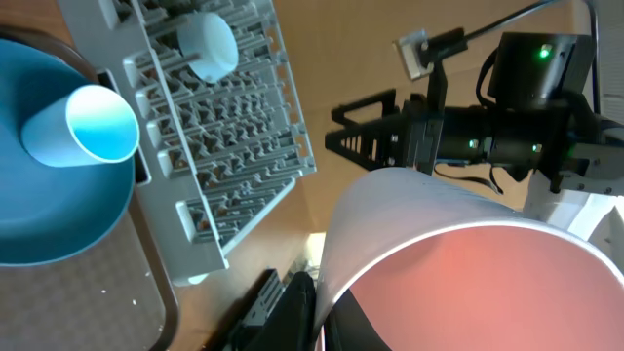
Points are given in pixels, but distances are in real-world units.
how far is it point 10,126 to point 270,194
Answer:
About 459 mm.
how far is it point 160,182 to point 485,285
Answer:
About 407 mm.
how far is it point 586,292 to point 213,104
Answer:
About 623 mm.
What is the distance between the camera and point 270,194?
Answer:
About 711 mm.
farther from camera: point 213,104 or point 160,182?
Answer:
Point 213,104.
